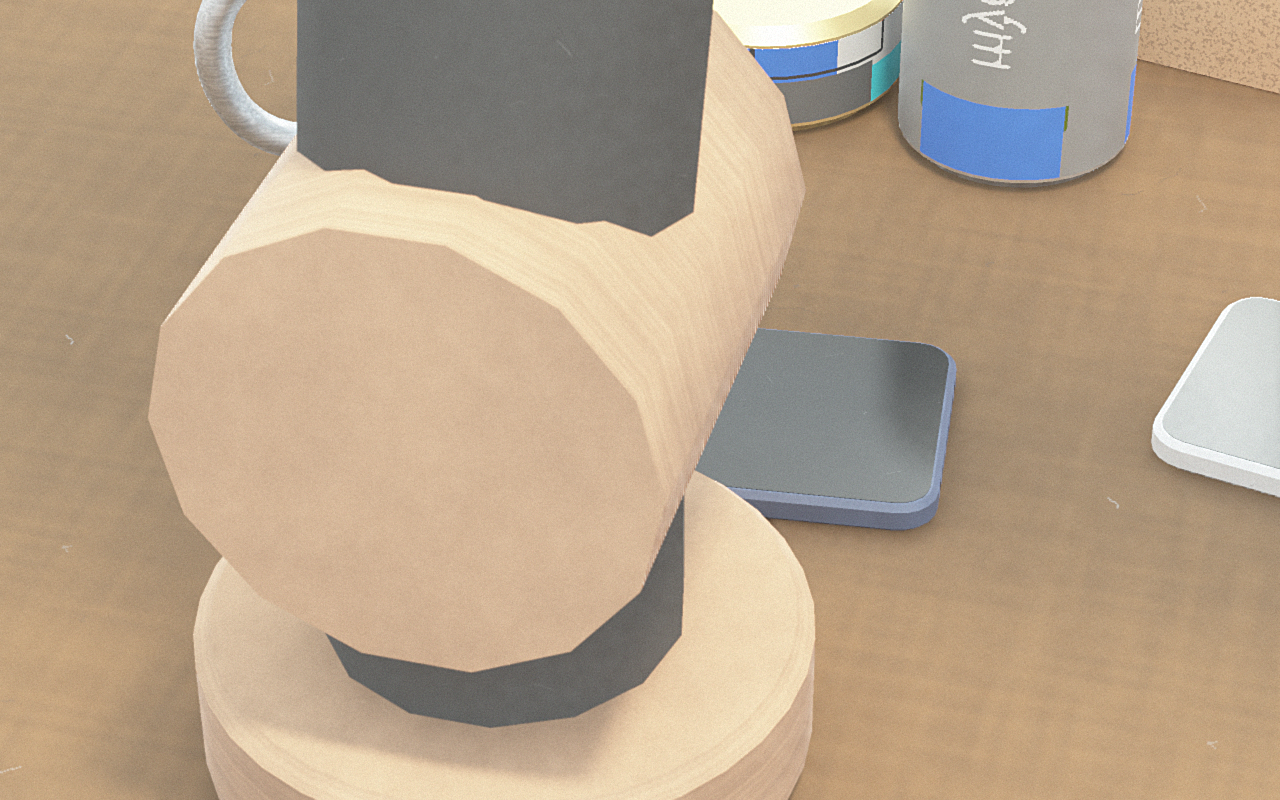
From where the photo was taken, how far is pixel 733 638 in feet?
2.27

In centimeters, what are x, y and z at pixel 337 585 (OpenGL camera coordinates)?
(-5.9, -3.6, -63.3)

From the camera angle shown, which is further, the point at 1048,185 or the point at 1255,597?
the point at 1048,185

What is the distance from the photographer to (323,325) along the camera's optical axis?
23.43 inches

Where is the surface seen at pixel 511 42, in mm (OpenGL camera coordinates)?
(-23, 63, -570)

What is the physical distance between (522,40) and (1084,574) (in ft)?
0.83

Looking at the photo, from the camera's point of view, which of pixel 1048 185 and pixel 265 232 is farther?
pixel 1048 185

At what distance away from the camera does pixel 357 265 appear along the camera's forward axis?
0.58 m

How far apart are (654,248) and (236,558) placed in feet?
0.35

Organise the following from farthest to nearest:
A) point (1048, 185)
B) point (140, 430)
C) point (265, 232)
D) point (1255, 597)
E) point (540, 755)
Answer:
1. point (1048, 185)
2. point (140, 430)
3. point (1255, 597)
4. point (540, 755)
5. point (265, 232)

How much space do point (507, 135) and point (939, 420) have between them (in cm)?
24.3

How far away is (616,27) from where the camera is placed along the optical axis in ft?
1.89

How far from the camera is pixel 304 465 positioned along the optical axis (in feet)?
2.02

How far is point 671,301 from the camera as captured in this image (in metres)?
0.61

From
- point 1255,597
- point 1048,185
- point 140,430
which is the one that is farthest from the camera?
point 1048,185

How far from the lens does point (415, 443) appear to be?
606 mm

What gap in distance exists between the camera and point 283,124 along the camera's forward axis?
34.45 inches

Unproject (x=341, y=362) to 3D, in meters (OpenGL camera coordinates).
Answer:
(-0.056, 0.007, -0.599)

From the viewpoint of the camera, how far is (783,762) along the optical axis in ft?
2.25

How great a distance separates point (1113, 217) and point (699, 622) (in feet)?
0.81

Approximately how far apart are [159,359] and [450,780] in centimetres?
10.9
